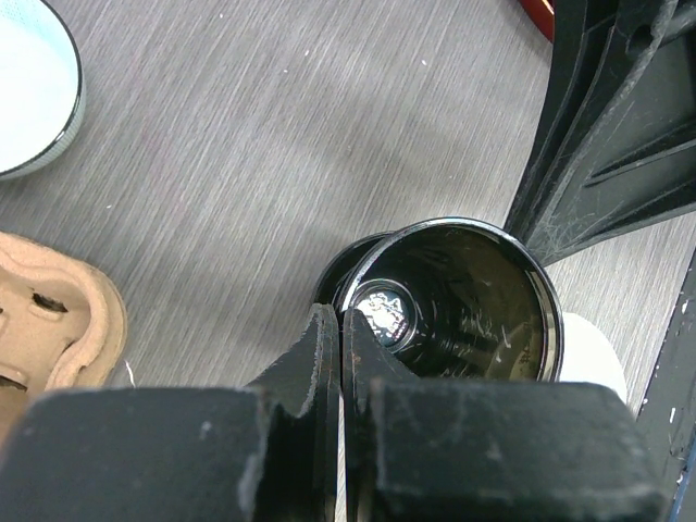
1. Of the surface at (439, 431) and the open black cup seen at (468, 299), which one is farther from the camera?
The open black cup seen at (468, 299) is the more distant one.
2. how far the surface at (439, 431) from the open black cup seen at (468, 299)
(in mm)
My estimate is 177 millimetres.
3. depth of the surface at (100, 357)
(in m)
That's 0.217 metres.
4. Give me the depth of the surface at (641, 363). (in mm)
I'd say 357 millimetres.
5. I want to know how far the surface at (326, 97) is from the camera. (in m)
0.312 metres or so.
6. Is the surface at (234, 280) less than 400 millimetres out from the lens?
Yes
